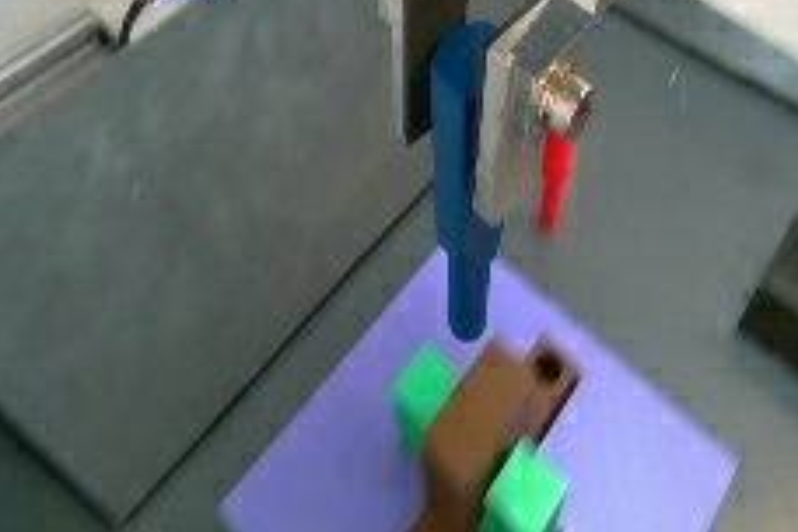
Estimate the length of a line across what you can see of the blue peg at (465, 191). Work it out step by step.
Real size ≈ 10.3 cm
Opposite edges: (462, 26), (468, 341)
Size in pixels = √((468 - 462)² + (341 - 26)²) = 315 px
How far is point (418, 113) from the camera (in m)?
0.156
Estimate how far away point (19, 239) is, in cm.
35.9
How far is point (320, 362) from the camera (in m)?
0.450
